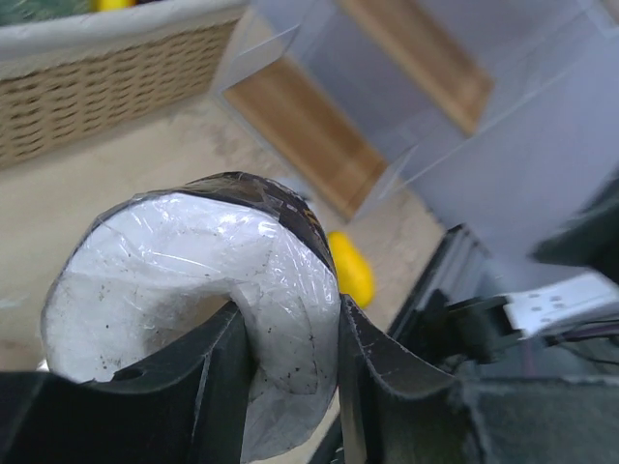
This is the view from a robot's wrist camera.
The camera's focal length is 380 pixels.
Prompt: I'd like the distance from the camera to point [343, 234].
A. 56 cm
B. 26 cm
Response: A.

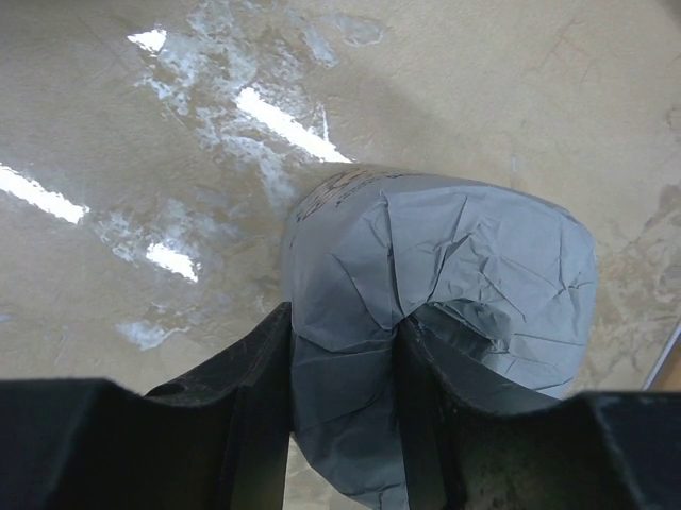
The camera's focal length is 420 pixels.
Prompt: I'd like the distance from the camera to point [363, 188].
A. 13 cm
B. 19 cm
Response: A.

